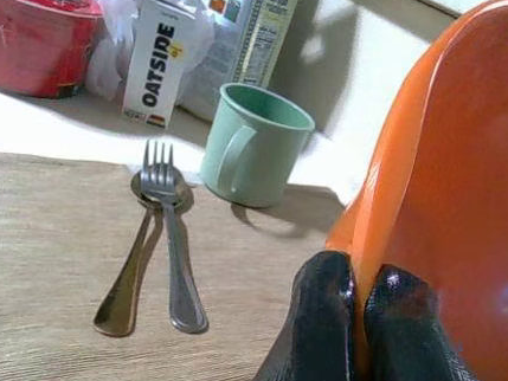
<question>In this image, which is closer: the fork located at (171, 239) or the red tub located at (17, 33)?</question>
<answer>the fork</answer>
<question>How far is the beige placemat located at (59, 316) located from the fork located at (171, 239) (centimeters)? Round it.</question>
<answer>10 centimeters</answer>
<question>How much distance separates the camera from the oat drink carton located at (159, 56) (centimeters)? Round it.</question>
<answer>44 centimeters</answer>
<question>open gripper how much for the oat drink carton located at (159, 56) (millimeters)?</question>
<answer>48 millimeters</answer>
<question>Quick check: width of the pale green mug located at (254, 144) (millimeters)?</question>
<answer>75 millimeters</answer>
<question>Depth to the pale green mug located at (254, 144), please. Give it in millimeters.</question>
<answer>380 millimeters</answer>
